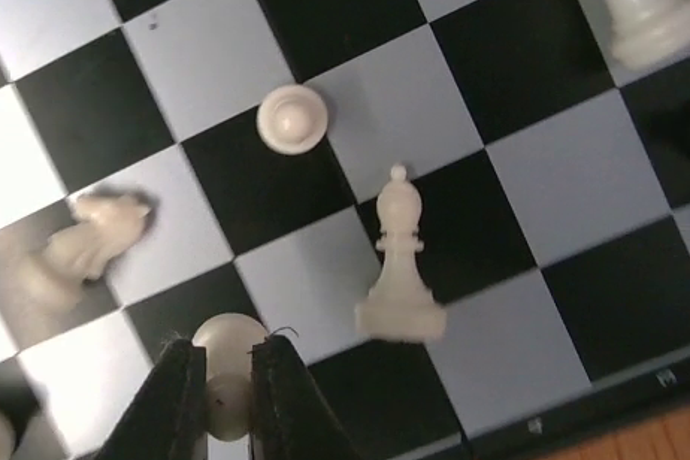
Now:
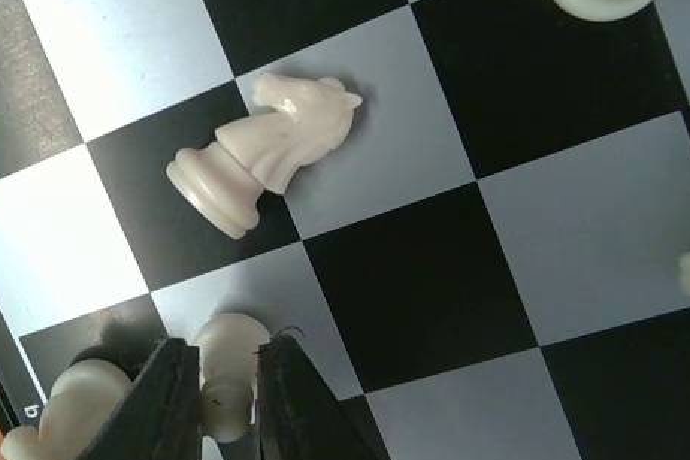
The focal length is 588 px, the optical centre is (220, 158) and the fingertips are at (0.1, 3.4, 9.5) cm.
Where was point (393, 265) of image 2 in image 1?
[187, 320]
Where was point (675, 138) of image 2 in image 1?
[353, 222]
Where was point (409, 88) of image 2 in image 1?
[184, 198]
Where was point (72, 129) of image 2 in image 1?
out of view
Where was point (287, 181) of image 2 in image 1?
[101, 269]
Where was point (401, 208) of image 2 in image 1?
[187, 280]
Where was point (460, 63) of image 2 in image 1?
[215, 180]
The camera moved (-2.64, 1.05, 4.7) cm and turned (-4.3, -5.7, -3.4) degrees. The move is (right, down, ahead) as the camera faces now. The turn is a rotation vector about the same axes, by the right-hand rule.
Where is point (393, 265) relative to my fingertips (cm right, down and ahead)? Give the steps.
Match in image 1: (187, 320)
Lens distortion: small
Without the rotation = (187, 320) rotated by (4.3, 5.7, 3.4) degrees = (238, 273)
Disparity in x = 238 - 393 = -155 px
Pixels from centre = 238 - 220 = 18 px
Depth = (focal length * move right - pixels from centre * move ahead) / disparity = (588 * (-2.64) - 18 * 4.7) / (-155) = (-1552.32 - 84.6) / (-155) = -1636.92 / (-155) = 10.6 cm
Right of the camera = (x - centre x) * depth / focal length = (393 - 220) * 10.6 / 588 = 3.1 cm
Down from the camera = (y - centre y) * depth / focal length = (265 - 158) * 10.6 / 588 = 1.9 cm
From the fingertips = (right, down, depth) - fingertips = (3.1, 1.9, 10.6) - (0.1, 3.4, 9.5) = (3.0, -1.5, 1.1) cm
Would the fingertips close on that exact spot? no
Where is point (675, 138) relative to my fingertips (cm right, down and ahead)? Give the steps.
Match in image 1: (353, 222)
Lens distortion: small
Without the rotation = (353, 222) rotated by (4.3, 5.7, 3.4) degrees = (412, 188)
Disparity in x = 412 - 675 = -263 px
Pixels from centre = 412 - 220 = 192 px
Depth = (focal length * move right - pixels from centre * move ahead) / disparity = (588 * (-2.64) - 192 * 4.7) / (-263) = (-1552.32 - 902.4) / (-263) = -2454.72 / (-263) = 9.3 cm
Right of the camera = (x - centre x) * depth / focal length = (675 - 220) * 9.3 / 588 = 7.2 cm
Down from the camera = (y - centre y) * depth / focal length = (138 - 158) * 9.3 / 588 = -0.3 cm
From the fingertips = (right, down, depth) - fingertips = (7.2, -0.3, 9.3) - (0.1, 3.4, 9.5) = (7.1, -3.7, -0.2) cm
Would the fingertips close on that exact spot? no
